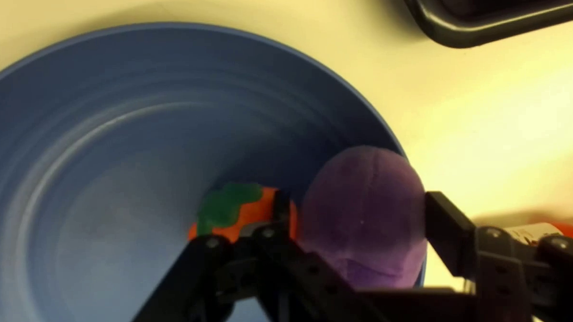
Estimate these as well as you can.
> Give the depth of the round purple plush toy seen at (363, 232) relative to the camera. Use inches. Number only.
6.1
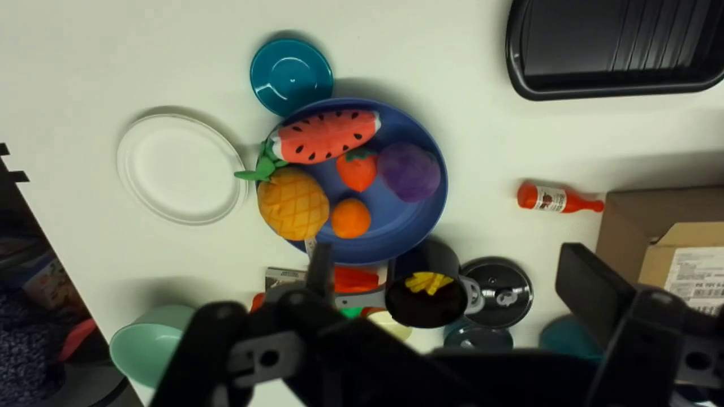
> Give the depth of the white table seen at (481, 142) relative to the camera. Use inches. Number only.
21.1
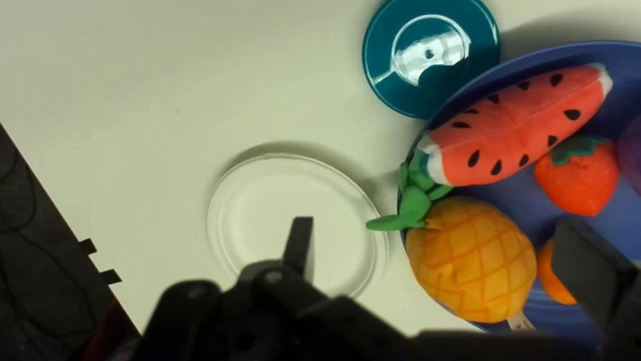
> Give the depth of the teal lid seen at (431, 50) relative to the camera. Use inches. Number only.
12.7
